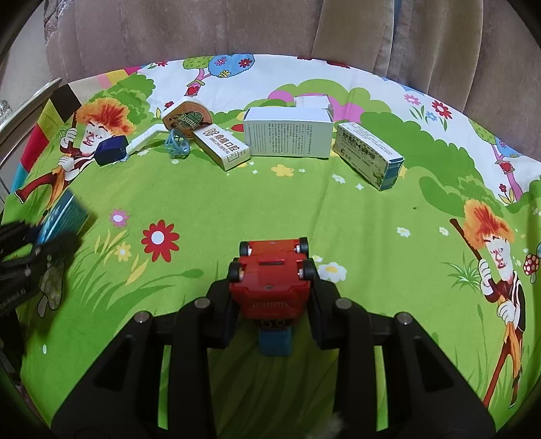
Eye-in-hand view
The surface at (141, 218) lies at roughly 15.4 cm from the camera.
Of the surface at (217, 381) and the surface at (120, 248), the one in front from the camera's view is the surface at (217, 381).
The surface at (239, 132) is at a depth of 24.0 cm.
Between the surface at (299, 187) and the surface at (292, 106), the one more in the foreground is the surface at (299, 187).
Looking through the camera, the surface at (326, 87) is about 27.5 cm away.
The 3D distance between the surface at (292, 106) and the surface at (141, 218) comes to 24.5 cm.
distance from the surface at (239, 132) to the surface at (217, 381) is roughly 24.6 cm
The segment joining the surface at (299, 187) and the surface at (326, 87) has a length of 20.7 cm.
